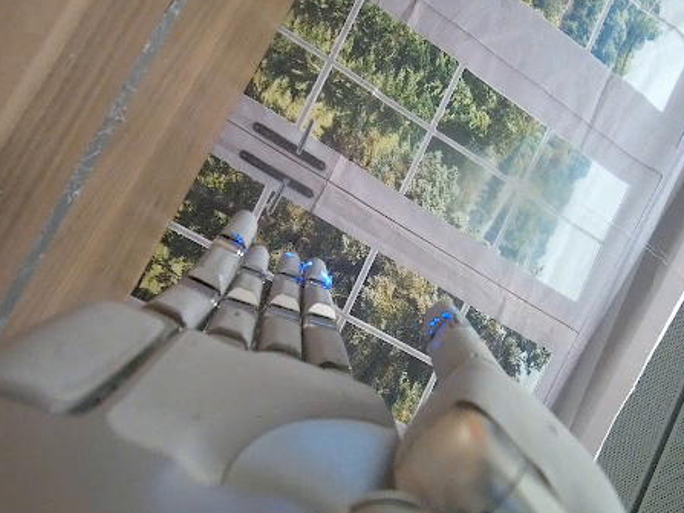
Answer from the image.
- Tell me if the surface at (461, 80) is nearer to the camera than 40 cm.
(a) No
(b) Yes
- a
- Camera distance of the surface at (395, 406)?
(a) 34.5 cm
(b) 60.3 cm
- b
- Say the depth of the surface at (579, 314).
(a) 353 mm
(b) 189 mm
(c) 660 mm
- c
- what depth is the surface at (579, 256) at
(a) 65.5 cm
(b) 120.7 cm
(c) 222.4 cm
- a
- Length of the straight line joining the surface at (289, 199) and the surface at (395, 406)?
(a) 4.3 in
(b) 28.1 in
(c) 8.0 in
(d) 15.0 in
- d
